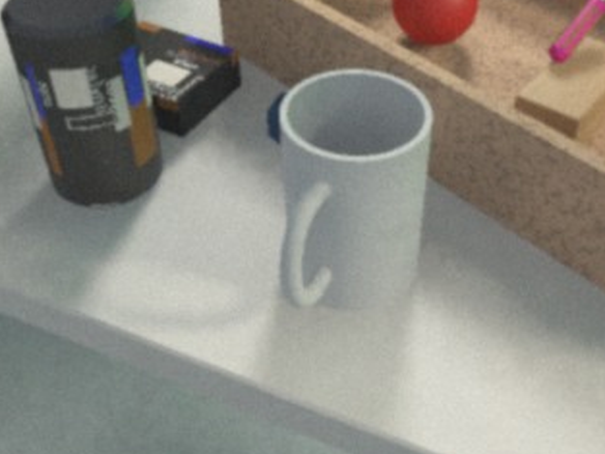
In the real scene, the mug near <352, 192> and the can near <86, 87> are separated by 0.158 metres, point to point.
In the real scene, the spot at pixel <468, 230> and the spot at pixel <445, 180> are separated by 0.040 metres, point to point.
In the real scene, the spot at pixel <53, 342> and the spot at pixel <375, 93> are separated by 0.958 metres, point to point.
